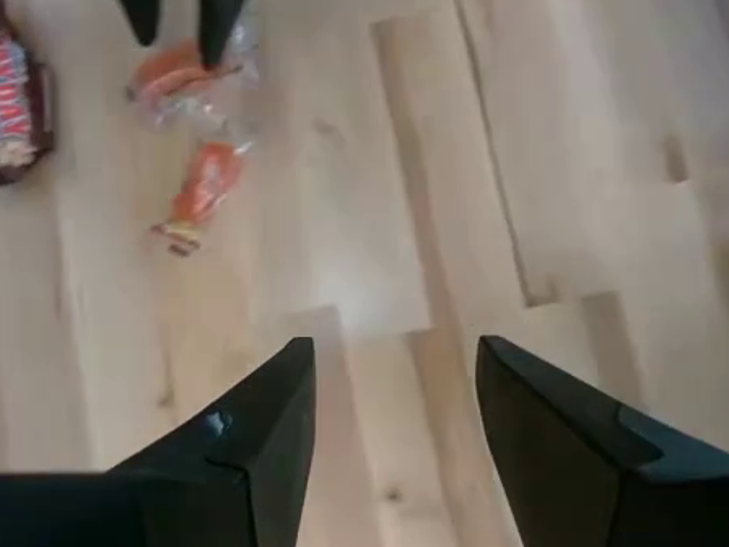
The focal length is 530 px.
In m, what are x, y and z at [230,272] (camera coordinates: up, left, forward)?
(0.000, 0.066, 0.262)

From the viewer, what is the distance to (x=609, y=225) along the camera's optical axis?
24.9cm

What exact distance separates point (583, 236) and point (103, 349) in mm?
240

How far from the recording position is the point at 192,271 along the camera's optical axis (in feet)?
0.866

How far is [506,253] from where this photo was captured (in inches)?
9.92

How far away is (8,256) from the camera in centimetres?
27.2

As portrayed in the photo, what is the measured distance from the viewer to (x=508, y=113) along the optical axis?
0.844 ft

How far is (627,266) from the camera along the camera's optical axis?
247mm

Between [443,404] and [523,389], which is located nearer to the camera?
[523,389]

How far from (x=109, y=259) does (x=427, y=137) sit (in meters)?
0.170

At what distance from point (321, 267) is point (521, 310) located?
0.318 ft

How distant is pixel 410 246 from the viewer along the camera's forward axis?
256 millimetres

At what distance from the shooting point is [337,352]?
255 millimetres

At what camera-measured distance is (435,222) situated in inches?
10.08

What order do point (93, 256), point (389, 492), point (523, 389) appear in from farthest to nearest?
point (93, 256) > point (389, 492) > point (523, 389)

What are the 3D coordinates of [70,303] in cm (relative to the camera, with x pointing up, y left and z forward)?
(-1.5, 14.9, 26.8)

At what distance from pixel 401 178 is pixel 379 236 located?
0.030 m

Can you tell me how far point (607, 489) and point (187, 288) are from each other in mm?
231

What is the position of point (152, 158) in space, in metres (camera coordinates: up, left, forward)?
(0.059, 0.108, 0.270)

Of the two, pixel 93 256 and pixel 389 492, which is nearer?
pixel 389 492

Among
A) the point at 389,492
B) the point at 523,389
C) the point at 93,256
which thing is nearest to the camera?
the point at 523,389

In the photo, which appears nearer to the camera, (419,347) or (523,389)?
(523,389)

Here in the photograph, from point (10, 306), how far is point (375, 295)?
0.616 feet
